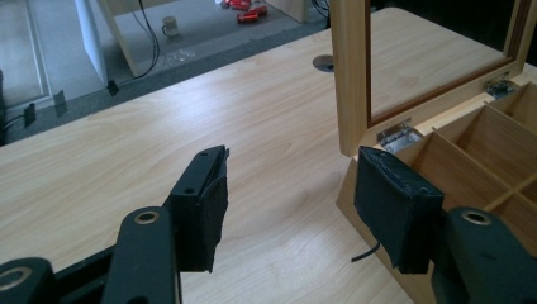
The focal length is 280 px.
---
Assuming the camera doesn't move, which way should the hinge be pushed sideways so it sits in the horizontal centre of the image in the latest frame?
left
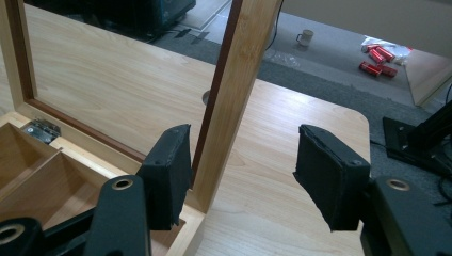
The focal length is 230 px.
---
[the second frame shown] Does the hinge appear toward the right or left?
left
